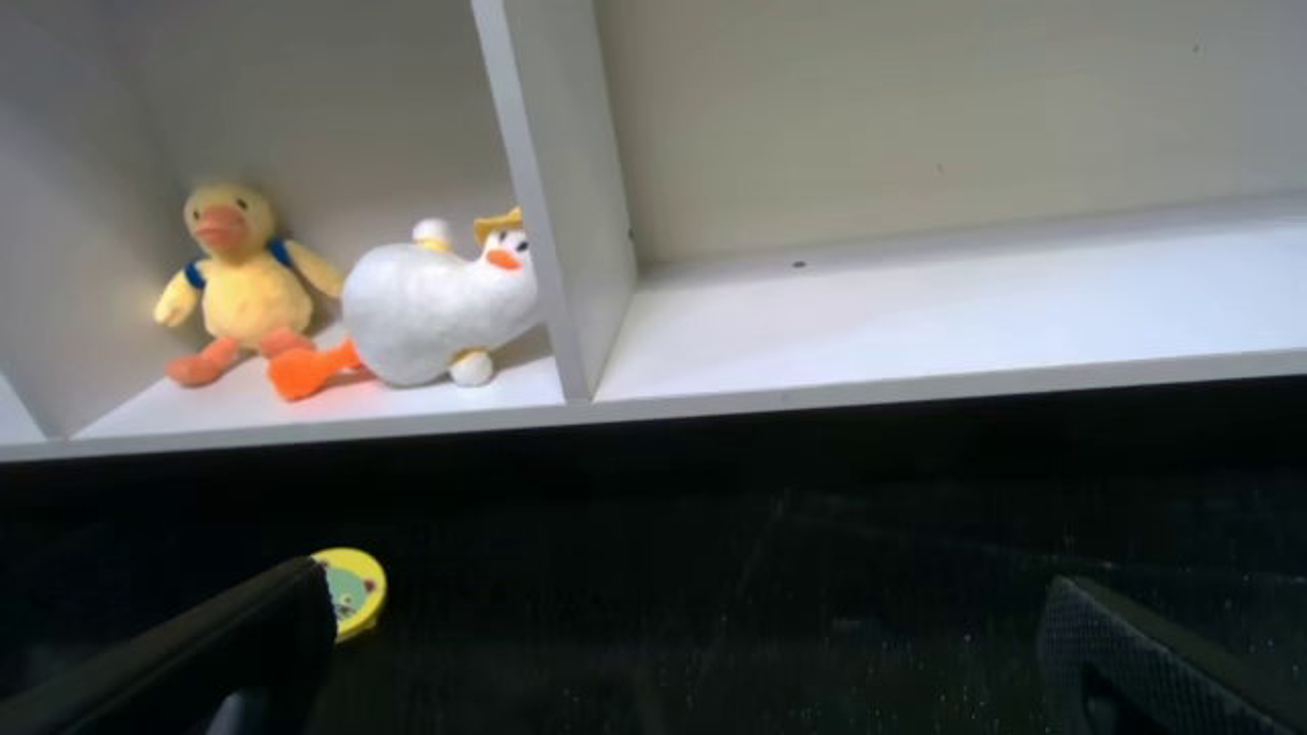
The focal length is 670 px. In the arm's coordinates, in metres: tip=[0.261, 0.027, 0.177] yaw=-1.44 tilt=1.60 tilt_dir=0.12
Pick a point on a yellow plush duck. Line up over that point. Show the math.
Yellow plush duck: at (248, 282)
Where the gripper would land: below the image
Offset right in the image ≈ -0.272 m
Offset up in the image ≈ 0.327 m
Image right, in the arm's axes = (cos(yaw), sin(yaw)) = (cos(-1.44), sin(-1.44)) = (0.130, -0.991)
Image up, in the arm's axes = (-sin(yaw), cos(yaw)) = (0.991, 0.130)
Move = offset right * image right + offset up * image up = -0.272 * (0.130, -0.991) + 0.327 * (0.991, 0.130) = (0.289, 0.312) m
Target = tip + move = (0.261, 0.027) + (0.289, 0.312) = (0.550, 0.339) m
Distance to move = sqrt(0.289^2 + 0.312^2) = 0.425 m
Lined up to begin with (within 0.02 m)? 0.425 >= 0.02, so no
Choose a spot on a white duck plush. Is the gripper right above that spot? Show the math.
White duck plush: at (438, 307)
Where the gripper would land: below the image
Offset right in the image ≈ -0.121 m
Offset up in the image ≈ 0.244 m
Image right, in the arm's axes = (cos(yaw), sin(yaw)) = (cos(-1.44), sin(-1.44)) = (0.130, -0.991)
Image up, in the arm's axes = (-sin(yaw), cos(yaw)) = (0.991, 0.130)
Move = offset right * image right + offset up * image up = -0.121 * (0.130, -0.991) + 0.244 * (0.991, 0.130) = (0.226, 0.152) m
Target = tip + move = (0.261, 0.027) + (0.226, 0.152) = (0.487, 0.179) m
Distance to move = sqrt(0.226^2 + 0.152^2) = 0.272 m
Lined up (within 0.02 m)? 0.272 >= 0.02, so no
